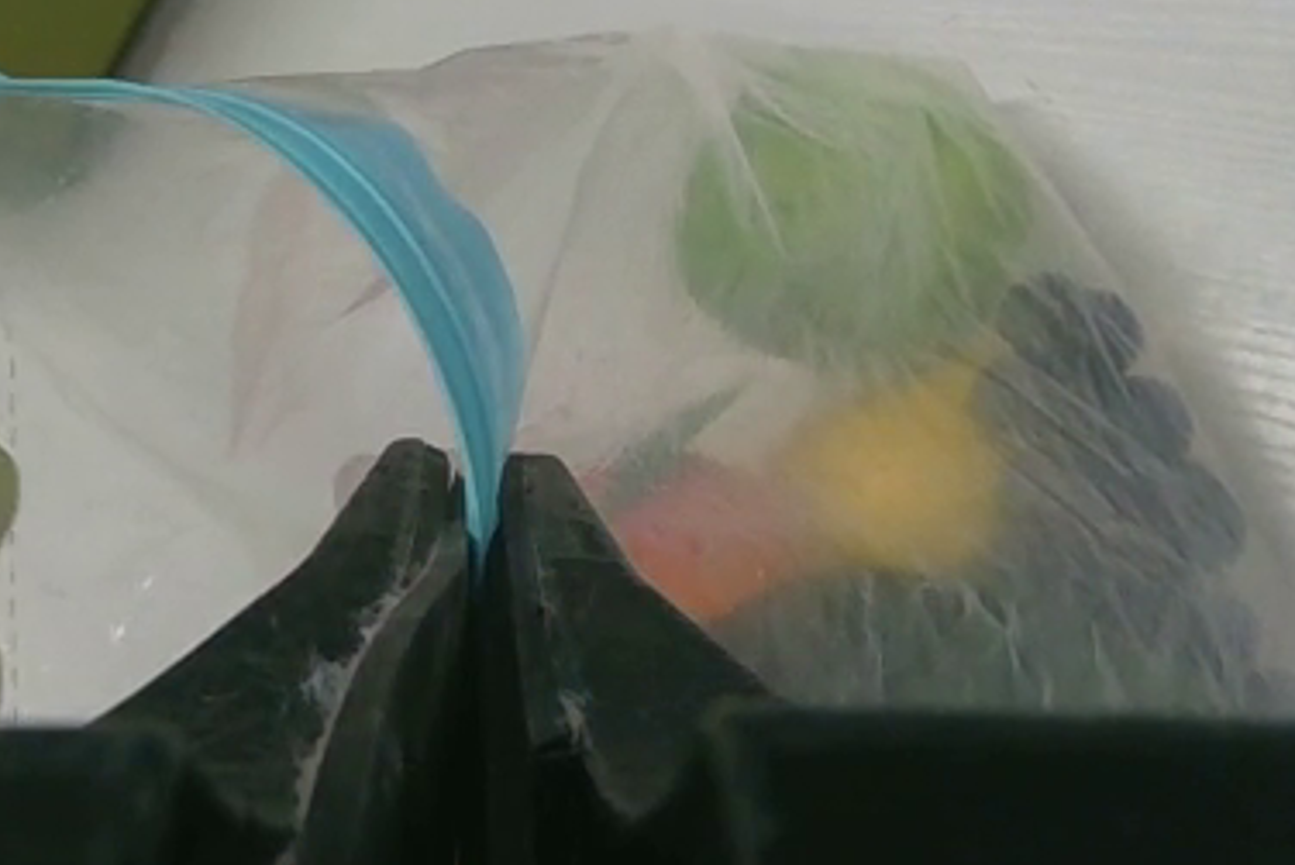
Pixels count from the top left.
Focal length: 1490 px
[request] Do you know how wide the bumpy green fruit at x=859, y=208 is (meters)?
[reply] Just about 0.086 m.
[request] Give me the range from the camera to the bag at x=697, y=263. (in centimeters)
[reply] Close to 38.3 cm.
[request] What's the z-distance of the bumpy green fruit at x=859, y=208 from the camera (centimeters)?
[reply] Close to 37.2 cm.
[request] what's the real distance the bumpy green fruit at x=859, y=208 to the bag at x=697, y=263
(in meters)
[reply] The distance is about 0.043 m.
